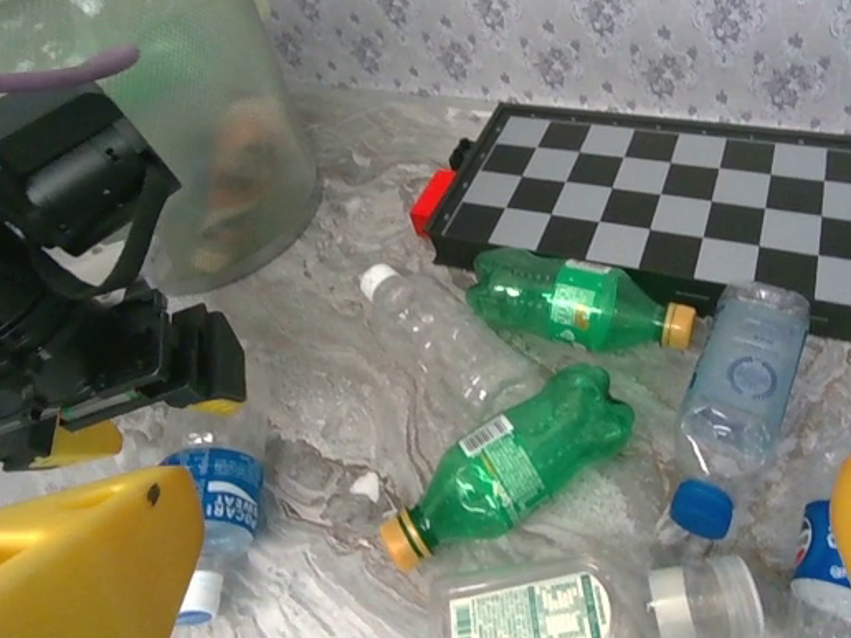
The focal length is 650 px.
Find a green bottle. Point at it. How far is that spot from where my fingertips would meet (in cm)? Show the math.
Where the fingertips would meet: pixel (516, 493), depth ≈ 9.3 cm
Green bottle: pixel (516, 461), depth ≈ 36.3 cm
Ahead = object depth − fingertip depth = 36.3 − 9.3 = 27.0 cm
Right of the fingertips ≈ 0.3 cm
Down from the fingertips ≈ 8.5 cm
Straight-line distance = √(ahead² + right² + down²) = √(27.0² + 0.3² + 8.5²) = 28.3 cm
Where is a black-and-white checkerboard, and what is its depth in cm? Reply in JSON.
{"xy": [699, 207], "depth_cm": 50.0}
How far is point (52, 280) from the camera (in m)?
0.296
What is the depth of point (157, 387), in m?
0.338
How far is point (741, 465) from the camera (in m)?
0.355
